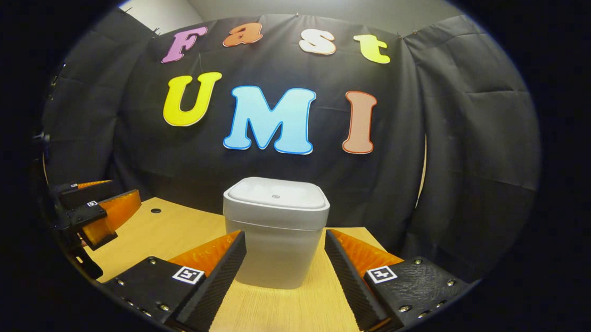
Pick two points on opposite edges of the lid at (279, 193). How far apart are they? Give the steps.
True span ≈ 19.0 cm
Opposite edges: (230, 188), (326, 198)
Apparent span = √((326 - 230)² + (198 - 188)²) = 97 px
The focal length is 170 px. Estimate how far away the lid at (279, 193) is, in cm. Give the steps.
Distance = focal length × true span / apparent span = 170 × 19.0 / 97 = 33.3 cm
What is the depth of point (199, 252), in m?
0.094
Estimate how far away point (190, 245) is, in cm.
39.4
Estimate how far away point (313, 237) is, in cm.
26.9
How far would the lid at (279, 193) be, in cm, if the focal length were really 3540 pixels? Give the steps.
Distance = focal length × true span / apparent span = 3540 × 19.0 / 97 = 693.4 cm
